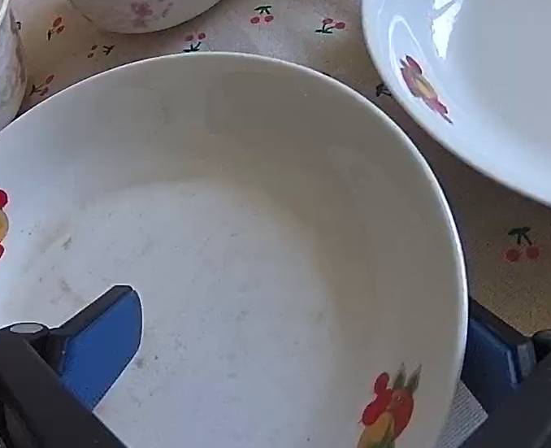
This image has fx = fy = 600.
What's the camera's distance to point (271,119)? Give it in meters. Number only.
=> 0.168
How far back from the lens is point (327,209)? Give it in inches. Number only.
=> 6.3
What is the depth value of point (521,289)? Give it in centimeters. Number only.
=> 16.4
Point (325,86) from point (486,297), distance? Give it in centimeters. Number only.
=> 7.5
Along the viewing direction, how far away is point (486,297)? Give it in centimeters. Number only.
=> 16.5
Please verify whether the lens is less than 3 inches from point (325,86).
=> No.
